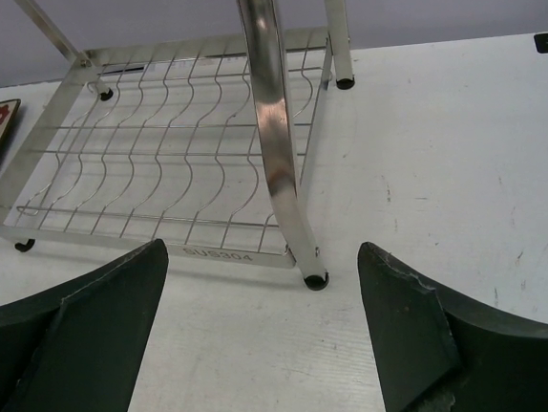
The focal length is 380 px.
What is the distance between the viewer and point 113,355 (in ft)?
0.337

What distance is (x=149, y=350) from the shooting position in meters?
0.363

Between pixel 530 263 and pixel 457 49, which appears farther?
pixel 457 49

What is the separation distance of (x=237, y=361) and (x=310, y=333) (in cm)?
7.2

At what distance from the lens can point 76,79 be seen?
0.536 m

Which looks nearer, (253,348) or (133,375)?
(133,375)

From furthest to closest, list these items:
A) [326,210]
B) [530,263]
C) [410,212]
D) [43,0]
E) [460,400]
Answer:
[43,0], [326,210], [410,212], [530,263], [460,400]

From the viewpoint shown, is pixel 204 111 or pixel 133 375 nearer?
pixel 133 375

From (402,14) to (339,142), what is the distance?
197mm

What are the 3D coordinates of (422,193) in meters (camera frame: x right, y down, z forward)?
(0.149, -0.012, 0.374)

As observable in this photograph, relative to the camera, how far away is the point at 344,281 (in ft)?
1.144

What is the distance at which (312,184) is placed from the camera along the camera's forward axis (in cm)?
41.3

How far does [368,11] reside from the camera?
1.570ft

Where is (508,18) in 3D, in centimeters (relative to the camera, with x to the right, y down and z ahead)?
(28.9, -23.1, 45.5)

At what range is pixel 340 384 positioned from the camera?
0.305 metres

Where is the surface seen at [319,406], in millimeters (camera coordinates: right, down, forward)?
(37, 163, 301)

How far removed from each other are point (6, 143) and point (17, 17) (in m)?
0.196

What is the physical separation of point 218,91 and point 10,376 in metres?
0.508

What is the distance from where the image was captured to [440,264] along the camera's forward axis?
33.4 cm

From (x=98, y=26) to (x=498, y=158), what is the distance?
0.579m

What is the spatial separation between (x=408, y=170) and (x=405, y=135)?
0.159 ft

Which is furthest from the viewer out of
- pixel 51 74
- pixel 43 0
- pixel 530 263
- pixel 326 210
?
pixel 51 74

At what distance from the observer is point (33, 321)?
71mm
